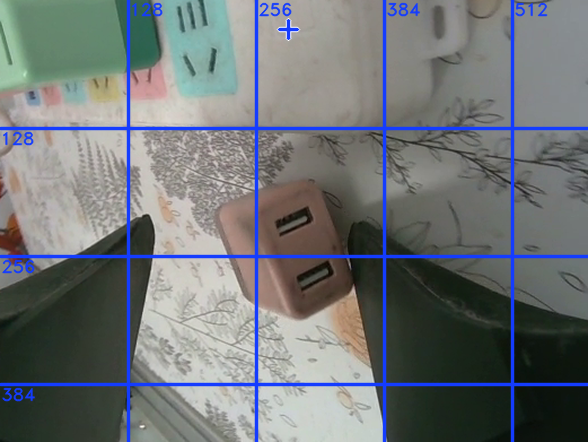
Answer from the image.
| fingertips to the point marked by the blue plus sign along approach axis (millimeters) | 13 |
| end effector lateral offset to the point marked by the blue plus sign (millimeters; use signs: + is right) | 9 |
